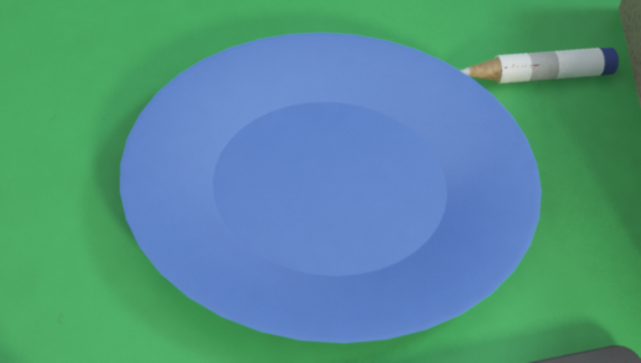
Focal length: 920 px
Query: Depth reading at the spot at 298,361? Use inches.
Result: 16 in
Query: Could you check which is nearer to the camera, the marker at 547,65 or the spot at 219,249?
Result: the spot at 219,249
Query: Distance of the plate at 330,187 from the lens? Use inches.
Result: 19 in
